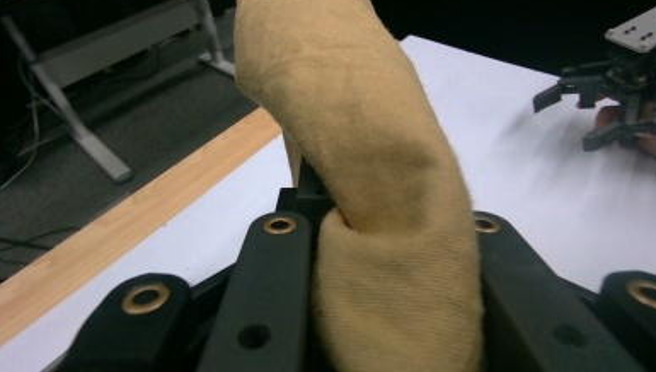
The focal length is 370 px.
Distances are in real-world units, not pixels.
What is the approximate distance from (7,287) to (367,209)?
534 millimetres

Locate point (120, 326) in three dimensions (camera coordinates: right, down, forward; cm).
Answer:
(-3.2, 2.2, 5.7)

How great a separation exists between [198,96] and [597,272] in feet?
5.902

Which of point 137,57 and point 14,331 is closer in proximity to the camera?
point 14,331

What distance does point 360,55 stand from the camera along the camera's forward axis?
0.279ft

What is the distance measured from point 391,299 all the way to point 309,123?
4.1cm

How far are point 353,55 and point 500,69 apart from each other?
0.673m

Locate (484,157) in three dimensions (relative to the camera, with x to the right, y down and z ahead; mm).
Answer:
(219, -39, 513)

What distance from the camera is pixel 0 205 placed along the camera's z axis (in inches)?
55.41

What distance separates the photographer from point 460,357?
6.1 cm

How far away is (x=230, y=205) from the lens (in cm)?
47.7

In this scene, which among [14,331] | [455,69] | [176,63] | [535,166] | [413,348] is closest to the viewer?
[413,348]

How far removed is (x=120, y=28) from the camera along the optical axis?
5.048 feet

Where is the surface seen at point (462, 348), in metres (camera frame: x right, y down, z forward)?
(0.023, 0.027, 0.062)

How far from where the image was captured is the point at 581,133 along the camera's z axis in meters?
0.535

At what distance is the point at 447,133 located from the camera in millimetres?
550

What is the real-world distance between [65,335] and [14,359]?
44mm

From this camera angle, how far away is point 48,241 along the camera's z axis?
129.2 centimetres

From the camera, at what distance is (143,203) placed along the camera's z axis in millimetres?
509

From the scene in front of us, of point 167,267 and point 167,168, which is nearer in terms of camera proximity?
point 167,267

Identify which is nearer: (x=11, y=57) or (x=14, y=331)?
(x=14, y=331)

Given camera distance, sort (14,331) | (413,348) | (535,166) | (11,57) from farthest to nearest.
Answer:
1. (11,57)
2. (535,166)
3. (14,331)
4. (413,348)

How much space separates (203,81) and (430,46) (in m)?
1.501
